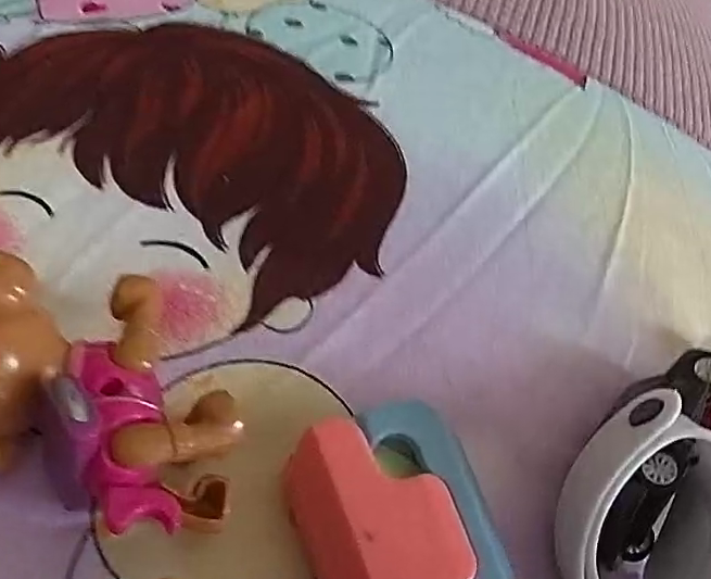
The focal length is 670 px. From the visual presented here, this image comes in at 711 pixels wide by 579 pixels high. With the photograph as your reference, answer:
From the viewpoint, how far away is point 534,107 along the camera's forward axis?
0.889 ft

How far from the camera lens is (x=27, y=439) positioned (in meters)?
0.134

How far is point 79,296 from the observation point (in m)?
0.158

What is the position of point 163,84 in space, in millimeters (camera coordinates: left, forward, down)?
(61, 210, -70)

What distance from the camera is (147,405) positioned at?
125 mm

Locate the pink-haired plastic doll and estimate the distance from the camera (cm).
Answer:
[54,407], 11.4 cm

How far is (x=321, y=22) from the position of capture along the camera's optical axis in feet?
0.859

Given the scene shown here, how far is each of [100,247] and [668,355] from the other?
18.1cm

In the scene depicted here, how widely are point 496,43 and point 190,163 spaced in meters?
0.181

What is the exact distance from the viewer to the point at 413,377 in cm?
17.3

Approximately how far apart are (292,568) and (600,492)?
72 mm

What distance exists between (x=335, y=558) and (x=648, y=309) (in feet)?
0.489

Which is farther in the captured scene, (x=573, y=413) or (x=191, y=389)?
(x=573, y=413)

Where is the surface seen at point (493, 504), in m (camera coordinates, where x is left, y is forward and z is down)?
(-0.036, 0.160, 0.052)

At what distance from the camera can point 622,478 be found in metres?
0.137

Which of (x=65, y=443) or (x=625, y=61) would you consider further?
(x=625, y=61)

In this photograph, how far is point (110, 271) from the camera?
6.47 inches

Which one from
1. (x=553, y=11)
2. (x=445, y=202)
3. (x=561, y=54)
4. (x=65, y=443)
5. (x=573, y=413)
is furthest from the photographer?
(x=553, y=11)
